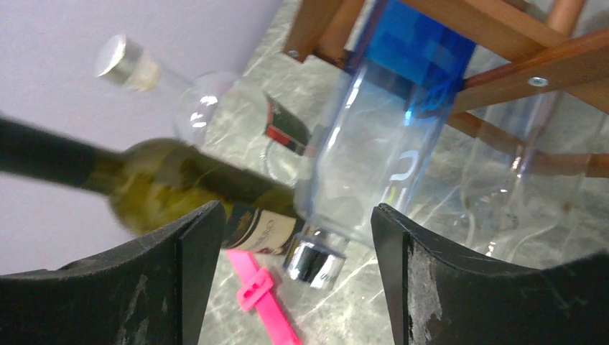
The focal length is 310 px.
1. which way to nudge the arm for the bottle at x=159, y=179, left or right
I'm going with left.
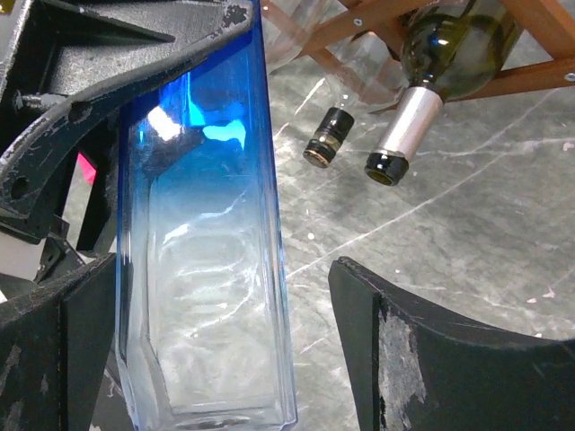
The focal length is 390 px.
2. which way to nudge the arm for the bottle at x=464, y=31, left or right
I'm going with right.
